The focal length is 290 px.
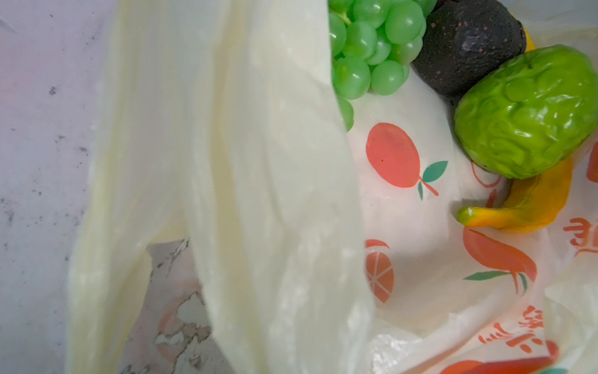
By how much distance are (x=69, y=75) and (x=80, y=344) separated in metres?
0.106

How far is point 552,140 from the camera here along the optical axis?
0.528 feet

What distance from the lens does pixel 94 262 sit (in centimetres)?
10.8

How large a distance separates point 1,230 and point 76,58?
0.249 ft

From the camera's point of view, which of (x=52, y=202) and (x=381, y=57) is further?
(x=381, y=57)

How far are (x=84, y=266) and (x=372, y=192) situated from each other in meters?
0.140

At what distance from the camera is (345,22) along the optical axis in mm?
150

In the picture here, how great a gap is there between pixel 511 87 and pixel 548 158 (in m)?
0.043

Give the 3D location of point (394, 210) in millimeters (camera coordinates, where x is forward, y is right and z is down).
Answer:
(167, 55, 14)

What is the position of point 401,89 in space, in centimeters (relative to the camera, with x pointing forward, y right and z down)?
(19.4, 6.7, -5.9)

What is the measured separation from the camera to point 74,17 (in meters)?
0.135

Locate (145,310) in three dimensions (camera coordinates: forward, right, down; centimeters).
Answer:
(11.2, -6.3, 4.7)

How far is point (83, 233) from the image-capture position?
11.1 cm

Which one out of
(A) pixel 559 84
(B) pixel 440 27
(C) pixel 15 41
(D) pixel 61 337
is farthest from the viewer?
(B) pixel 440 27

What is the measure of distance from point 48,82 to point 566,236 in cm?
26.5

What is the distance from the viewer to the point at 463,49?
0.583 feet

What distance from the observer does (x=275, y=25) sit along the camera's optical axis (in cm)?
4.9

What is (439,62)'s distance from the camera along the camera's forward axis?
0.188 m

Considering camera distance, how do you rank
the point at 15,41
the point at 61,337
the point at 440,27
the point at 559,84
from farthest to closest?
1. the point at 440,27
2. the point at 559,84
3. the point at 15,41
4. the point at 61,337

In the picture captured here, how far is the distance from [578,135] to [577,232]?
49 millimetres

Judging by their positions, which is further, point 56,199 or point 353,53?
point 353,53

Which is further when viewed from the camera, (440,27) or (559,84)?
(440,27)

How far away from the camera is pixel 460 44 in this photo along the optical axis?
0.583 ft
